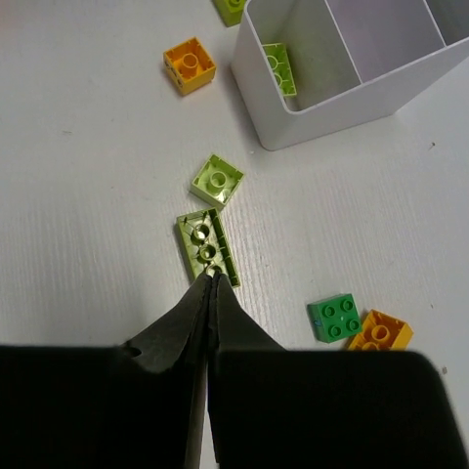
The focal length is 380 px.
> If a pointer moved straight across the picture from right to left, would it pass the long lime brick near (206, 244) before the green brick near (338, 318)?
no
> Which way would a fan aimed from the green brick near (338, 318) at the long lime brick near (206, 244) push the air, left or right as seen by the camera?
left
